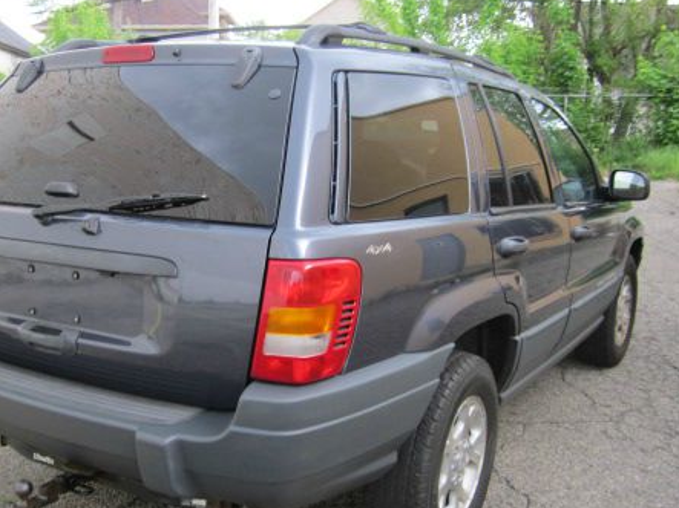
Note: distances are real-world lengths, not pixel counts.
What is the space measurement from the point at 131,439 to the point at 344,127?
1142mm

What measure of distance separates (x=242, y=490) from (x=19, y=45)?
39011mm

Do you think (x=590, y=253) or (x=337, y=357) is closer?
(x=337, y=357)

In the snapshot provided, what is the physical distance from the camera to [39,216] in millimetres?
2448

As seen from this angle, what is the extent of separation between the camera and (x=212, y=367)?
2.20 meters

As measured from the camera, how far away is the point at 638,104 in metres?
21.6

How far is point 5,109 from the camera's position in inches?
115

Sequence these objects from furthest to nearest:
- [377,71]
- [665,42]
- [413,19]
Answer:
[665,42], [413,19], [377,71]

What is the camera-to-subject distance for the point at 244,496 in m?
2.16

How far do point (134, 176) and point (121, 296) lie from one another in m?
0.38

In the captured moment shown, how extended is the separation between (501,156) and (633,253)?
250 centimetres

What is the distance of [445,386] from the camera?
2671 mm

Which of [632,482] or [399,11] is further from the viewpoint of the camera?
[399,11]

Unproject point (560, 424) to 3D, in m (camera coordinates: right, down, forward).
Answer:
(1.20, 0.93, 4.24)

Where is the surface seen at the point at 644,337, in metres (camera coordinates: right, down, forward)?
(2.32, 0.64, 6.02)

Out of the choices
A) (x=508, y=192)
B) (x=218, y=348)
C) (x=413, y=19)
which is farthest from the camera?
(x=413, y=19)

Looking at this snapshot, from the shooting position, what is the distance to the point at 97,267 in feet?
7.61

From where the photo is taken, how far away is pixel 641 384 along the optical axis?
4939 mm

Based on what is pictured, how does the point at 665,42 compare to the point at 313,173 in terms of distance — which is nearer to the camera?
the point at 313,173

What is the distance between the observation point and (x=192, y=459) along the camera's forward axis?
6.98ft

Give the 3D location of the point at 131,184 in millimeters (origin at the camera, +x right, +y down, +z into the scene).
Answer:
(-654, -218, 2403)

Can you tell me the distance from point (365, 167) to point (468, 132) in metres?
0.82

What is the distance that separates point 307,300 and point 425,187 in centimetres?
80
